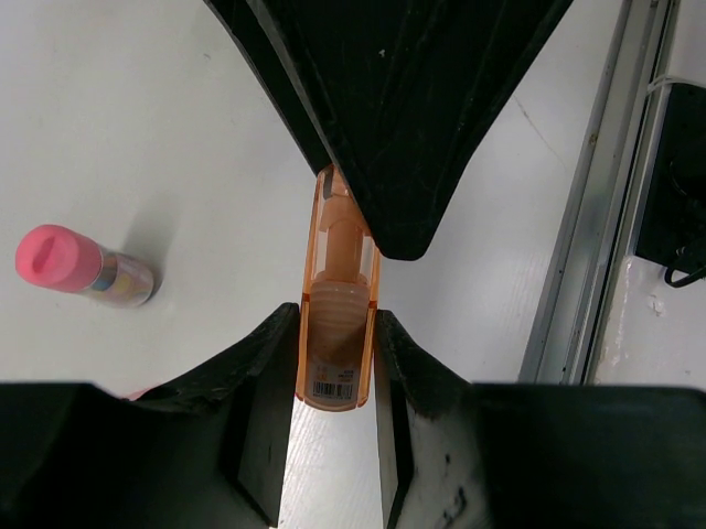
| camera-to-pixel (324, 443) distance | 14.8 inches. |
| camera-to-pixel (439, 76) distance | 3.7 inches. |
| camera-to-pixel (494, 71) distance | 3.7 inches. |
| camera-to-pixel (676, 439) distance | 1.2 inches. |
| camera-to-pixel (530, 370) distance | 15.5 inches. |
